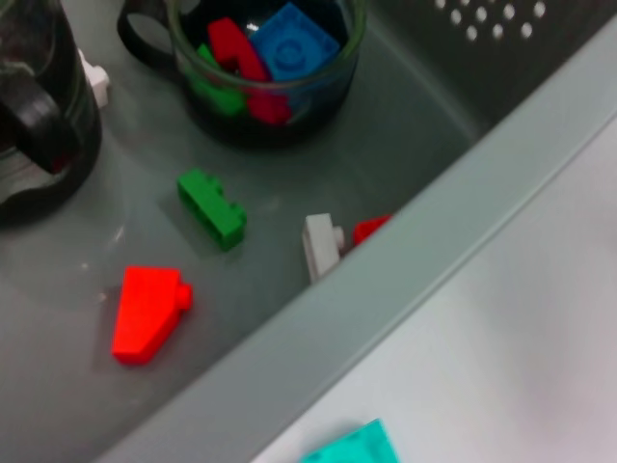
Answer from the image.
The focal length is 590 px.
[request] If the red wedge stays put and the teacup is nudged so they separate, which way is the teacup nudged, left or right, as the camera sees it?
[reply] right
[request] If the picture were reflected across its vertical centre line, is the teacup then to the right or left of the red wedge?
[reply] left
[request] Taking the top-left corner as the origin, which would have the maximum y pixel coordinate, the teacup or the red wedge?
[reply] the red wedge
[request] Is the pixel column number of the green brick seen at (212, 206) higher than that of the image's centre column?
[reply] no
